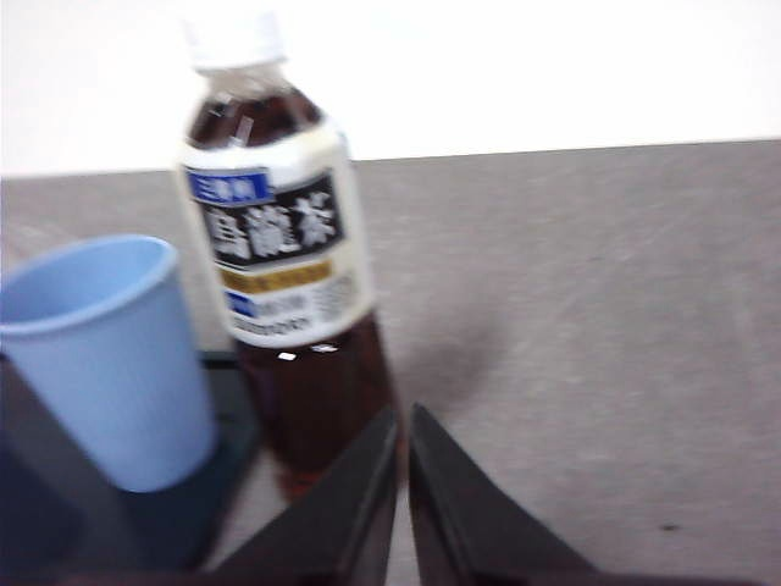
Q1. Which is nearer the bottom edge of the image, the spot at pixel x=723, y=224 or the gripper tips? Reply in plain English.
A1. The gripper tips are nearer the bottom of the image than the spot at pixel x=723, y=224.

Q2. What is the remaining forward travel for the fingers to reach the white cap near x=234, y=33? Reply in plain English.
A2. To be level with the white cap near x=234, y=33, the gripper must still advance 8.9 cm.

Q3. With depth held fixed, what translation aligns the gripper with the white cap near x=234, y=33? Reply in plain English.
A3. To line the gripper up with the white cap near x=234, y=33, it should move 5.3 cm left and 8.5 cm up.

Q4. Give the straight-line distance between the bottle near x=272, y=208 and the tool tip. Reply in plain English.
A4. From the fingertips, the distance to the bottle near x=272, y=208 comes to 9.4 cm.

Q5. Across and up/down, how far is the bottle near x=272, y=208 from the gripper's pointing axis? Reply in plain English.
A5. In the gripper's own frame, pointing the fingers straight at the bottle near x=272, y=208 calls for a shift of 4.3 cm left and 3.2 cm up.

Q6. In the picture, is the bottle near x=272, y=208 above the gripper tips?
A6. Yes.

